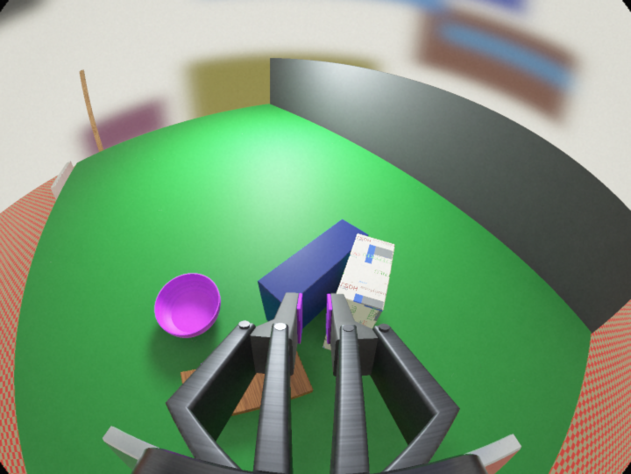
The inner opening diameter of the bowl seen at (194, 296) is 10.7 cm.
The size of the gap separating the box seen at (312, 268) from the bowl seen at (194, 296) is 6.7 cm.
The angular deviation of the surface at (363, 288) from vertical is 90 deg.
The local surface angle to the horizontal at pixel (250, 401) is 0 deg.
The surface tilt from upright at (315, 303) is 0 deg.
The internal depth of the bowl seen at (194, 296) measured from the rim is 2.8 cm.
